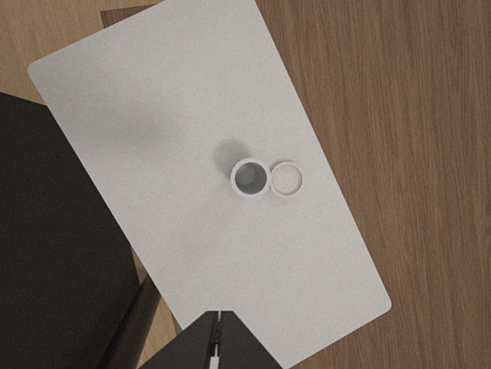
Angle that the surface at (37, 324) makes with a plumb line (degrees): 0 deg
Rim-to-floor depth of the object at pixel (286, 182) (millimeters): 7 millimeters
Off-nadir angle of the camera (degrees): 9 deg
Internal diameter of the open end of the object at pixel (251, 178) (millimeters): 38 millimeters
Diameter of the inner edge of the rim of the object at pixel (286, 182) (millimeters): 44 millimeters
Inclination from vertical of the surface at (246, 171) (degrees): 90 deg
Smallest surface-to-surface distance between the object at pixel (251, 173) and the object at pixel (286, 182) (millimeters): 15 millimeters
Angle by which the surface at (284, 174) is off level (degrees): 0 deg
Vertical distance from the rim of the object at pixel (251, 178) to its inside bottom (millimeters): 67 millimeters
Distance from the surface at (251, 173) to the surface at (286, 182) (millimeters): 53 millimeters
